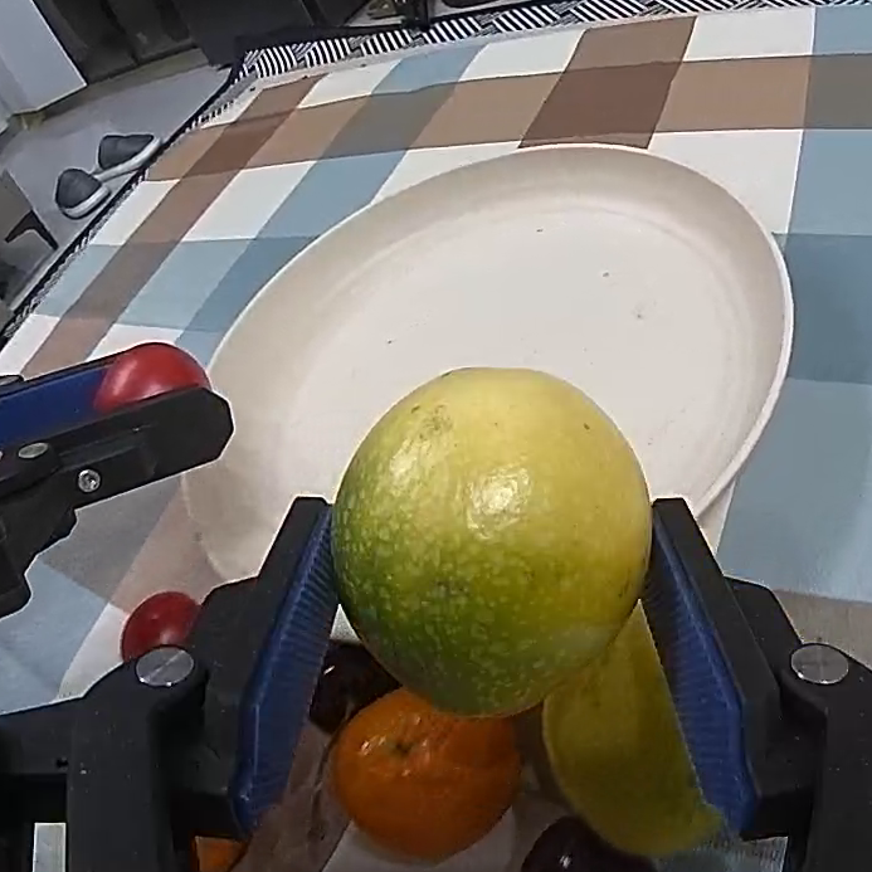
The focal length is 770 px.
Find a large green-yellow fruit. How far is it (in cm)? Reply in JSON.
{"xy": [490, 515], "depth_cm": 9.9}
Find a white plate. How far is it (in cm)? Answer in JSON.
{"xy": [594, 264], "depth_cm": 31.0}
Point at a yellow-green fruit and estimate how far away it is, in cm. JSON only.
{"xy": [615, 748], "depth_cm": 13.4}
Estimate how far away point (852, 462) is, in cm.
21.1
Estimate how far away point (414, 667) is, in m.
0.102
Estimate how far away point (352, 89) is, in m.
0.536
